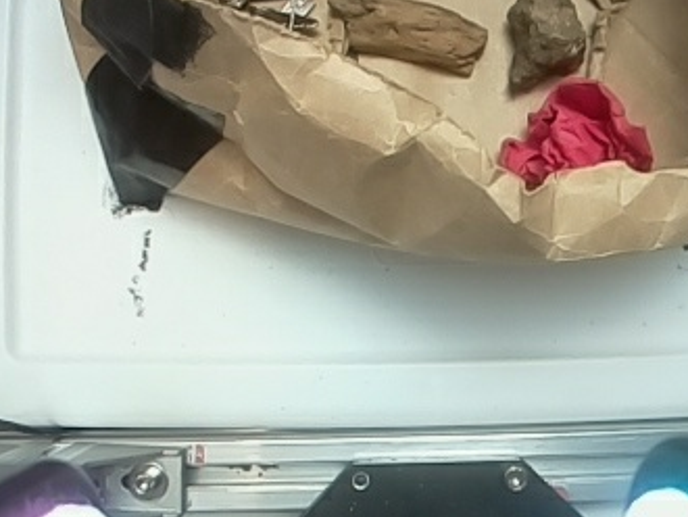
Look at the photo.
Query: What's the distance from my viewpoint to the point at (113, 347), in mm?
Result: Around 283 mm
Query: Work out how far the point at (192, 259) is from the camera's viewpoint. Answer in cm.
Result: Around 28.5 cm
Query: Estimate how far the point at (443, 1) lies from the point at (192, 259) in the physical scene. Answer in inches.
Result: Around 6.0 in
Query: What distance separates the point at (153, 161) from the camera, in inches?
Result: Around 10.0 in
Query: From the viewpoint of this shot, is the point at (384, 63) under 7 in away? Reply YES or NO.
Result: NO
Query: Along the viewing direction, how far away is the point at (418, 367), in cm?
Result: Around 28.0 cm
